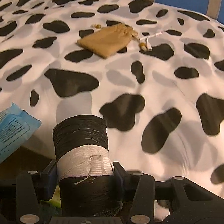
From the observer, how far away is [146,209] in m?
0.064

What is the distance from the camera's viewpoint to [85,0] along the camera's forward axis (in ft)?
1.830

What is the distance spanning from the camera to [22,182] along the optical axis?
78 mm

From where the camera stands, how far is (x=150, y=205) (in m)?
0.067

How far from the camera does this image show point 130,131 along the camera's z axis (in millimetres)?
276

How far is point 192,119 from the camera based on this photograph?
0.279 meters

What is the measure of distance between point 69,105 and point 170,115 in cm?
16.1

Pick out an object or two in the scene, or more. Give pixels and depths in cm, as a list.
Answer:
- tan drawstring pouch [107,40]: 39.7 cm
- cow-patterned duvet [176,66]: 36.2 cm
- pack [0,136]: 17.8 cm

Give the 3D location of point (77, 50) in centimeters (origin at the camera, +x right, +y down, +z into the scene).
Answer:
(-7.2, -13.6, 39.6)

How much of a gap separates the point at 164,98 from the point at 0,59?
0.362 meters

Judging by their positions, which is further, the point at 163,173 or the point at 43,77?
the point at 43,77

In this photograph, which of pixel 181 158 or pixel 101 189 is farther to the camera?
pixel 181 158

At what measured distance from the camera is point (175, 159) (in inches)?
10.08

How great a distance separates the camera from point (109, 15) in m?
0.504

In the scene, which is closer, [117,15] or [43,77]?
[43,77]

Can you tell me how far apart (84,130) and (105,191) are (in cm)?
4.9

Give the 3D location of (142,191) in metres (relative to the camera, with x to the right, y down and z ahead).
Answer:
(0.015, 0.035, 0.079)

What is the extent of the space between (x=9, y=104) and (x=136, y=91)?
0.743 ft
